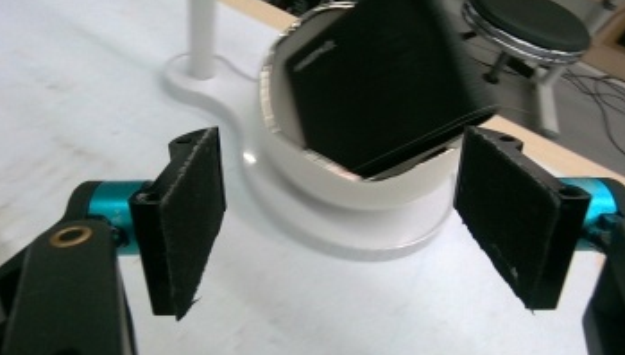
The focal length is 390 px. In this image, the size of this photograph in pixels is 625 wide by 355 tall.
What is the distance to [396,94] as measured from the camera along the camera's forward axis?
0.685 ft

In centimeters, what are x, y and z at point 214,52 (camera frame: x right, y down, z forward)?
(-7.8, -9.8, 30.6)

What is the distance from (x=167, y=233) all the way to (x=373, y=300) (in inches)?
7.05

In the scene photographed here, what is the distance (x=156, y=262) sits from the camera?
0.257 feet

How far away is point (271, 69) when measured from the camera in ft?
0.77

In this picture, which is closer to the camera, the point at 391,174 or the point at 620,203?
the point at 620,203

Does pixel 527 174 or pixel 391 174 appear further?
pixel 391 174

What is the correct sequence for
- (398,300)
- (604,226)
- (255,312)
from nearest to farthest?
(604,226)
(255,312)
(398,300)

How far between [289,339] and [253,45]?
28.4 centimetres

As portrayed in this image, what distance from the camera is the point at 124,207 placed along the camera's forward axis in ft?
0.27

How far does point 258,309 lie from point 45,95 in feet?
0.74

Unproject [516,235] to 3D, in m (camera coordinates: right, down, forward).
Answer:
(0.046, 0.013, 0.088)

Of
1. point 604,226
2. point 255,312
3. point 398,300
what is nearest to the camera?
point 604,226

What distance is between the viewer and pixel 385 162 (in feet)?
0.69

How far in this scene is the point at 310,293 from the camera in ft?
0.74

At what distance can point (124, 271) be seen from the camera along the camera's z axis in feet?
0.69

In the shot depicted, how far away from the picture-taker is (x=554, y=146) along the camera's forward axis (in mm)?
406

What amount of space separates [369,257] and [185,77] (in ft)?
0.66

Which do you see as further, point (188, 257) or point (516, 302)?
point (516, 302)

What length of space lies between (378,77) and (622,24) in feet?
8.04

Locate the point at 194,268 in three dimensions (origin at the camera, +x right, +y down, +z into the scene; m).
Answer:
(-0.027, 0.021, 0.090)

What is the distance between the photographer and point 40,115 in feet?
0.89

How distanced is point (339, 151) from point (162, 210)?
0.16 m
